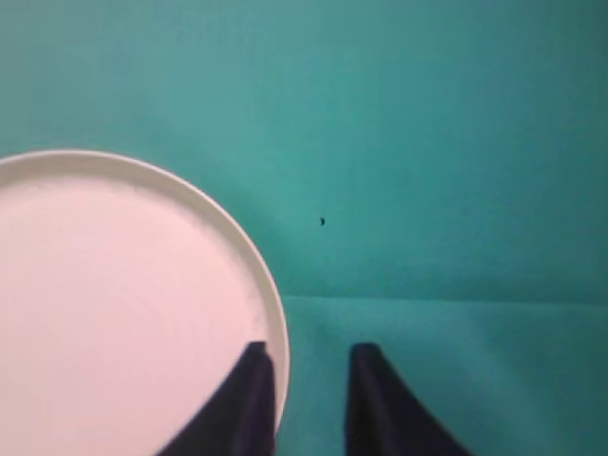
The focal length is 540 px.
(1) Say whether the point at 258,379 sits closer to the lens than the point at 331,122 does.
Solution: Yes.
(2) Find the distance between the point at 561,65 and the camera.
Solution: 0.298 meters.
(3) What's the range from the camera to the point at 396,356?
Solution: 0.296 meters.
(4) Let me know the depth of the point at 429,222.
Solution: 0.296 meters.
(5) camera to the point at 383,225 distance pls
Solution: 0.294 meters.
